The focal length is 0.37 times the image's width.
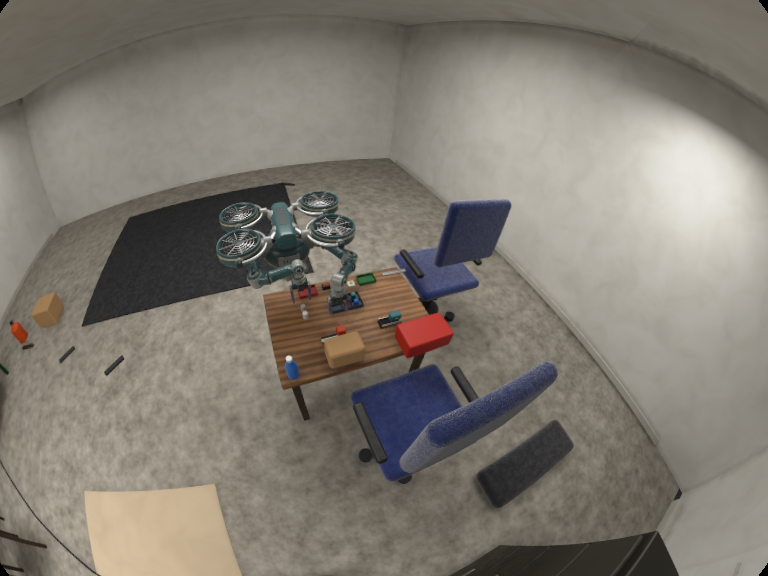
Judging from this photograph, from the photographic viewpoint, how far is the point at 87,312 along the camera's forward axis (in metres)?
2.12

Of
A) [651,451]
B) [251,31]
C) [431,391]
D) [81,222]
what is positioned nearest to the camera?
[431,391]

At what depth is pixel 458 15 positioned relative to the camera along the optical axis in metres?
2.65

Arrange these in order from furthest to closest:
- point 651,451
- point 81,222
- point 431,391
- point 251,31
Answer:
1. point 81,222
2. point 251,31
3. point 651,451
4. point 431,391

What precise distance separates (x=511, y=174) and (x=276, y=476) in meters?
4.06

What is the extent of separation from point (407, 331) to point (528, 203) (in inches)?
104.07

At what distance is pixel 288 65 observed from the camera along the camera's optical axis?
3931mm

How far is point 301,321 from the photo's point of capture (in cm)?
168.1

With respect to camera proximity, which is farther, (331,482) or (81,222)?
(81,222)

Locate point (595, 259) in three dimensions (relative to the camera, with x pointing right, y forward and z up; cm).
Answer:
(225.7, 244.8, 30.4)

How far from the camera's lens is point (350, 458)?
1.77 meters

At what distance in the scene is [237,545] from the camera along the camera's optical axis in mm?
1146

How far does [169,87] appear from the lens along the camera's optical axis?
315.5 centimetres

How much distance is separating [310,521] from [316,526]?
53 millimetres

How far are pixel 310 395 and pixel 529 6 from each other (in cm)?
419.7

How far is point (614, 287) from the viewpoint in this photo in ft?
7.48

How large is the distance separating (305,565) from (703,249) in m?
3.84

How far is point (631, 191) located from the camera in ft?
6.13

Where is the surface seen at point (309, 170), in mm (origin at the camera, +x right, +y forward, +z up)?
(-1495, 5253, 2358)

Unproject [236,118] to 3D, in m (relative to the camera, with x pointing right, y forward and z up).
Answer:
(-2.798, 4.232, 3.215)

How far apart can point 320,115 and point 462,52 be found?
3.02 metres

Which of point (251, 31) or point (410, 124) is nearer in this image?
point (251, 31)

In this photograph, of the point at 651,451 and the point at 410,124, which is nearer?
the point at 651,451
